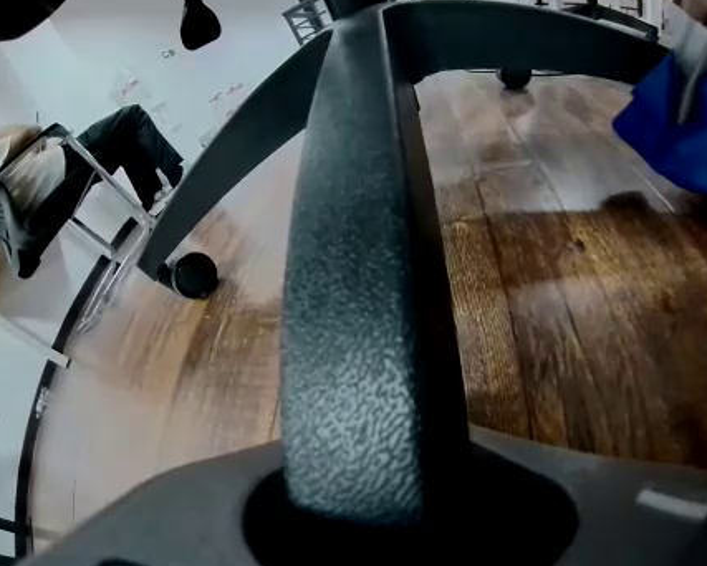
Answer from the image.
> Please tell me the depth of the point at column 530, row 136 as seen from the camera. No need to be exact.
22 cm
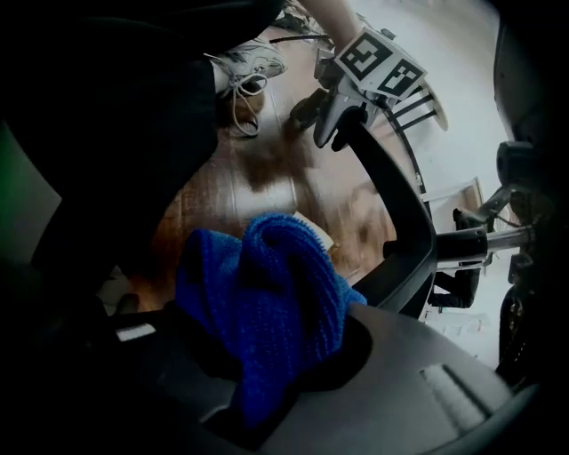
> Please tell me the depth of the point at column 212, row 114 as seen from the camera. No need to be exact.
13 cm
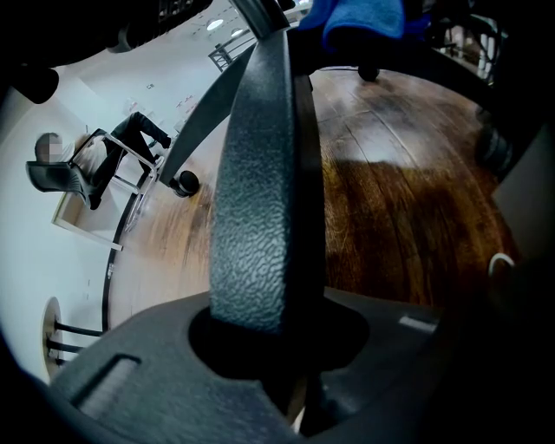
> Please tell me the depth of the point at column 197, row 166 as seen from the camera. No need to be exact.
39 cm
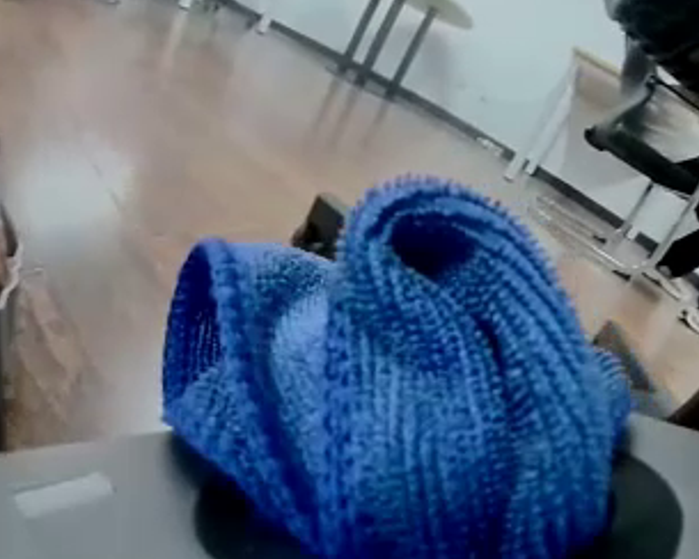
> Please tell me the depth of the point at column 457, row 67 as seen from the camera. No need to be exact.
219 cm
